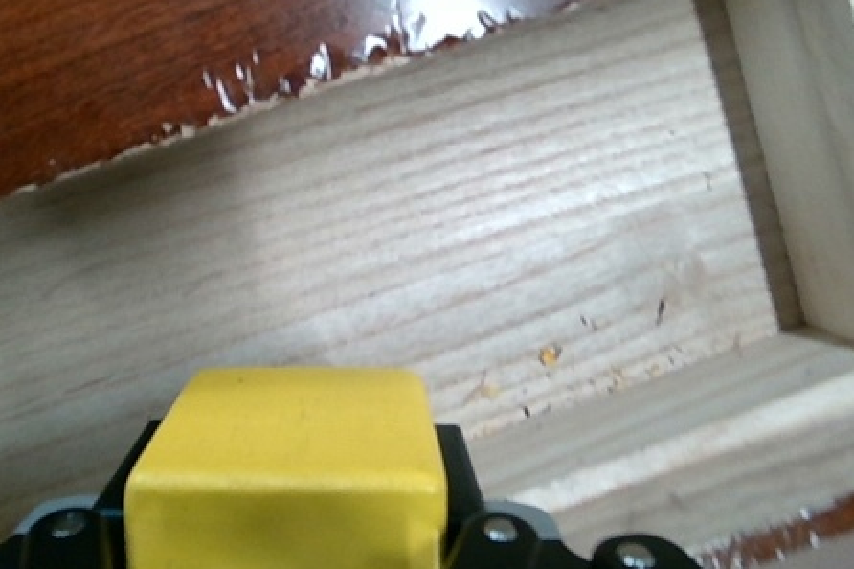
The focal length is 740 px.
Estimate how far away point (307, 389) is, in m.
0.148
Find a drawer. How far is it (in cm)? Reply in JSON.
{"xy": [634, 219], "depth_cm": 23.6}
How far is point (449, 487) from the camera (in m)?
0.127
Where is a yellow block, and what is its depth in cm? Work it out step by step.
Pixel: (286, 489)
Edges: (127, 509), (445, 509)
Size in the image = 445 - 127 = 318 px
Real size ≈ 4.9 cm
Depth = focal length · real size / size in the image = 740 · 4.9 / 318 = 11.4 cm
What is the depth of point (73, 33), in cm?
13.5
